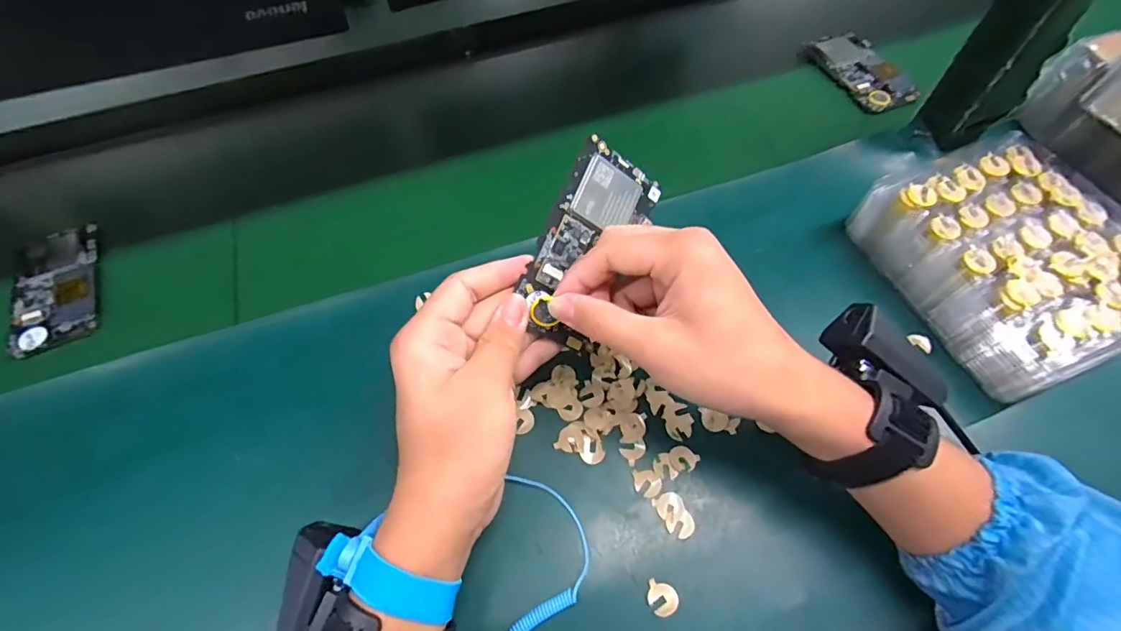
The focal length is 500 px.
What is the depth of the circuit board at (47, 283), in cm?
43.0
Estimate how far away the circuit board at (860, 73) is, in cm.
53.6
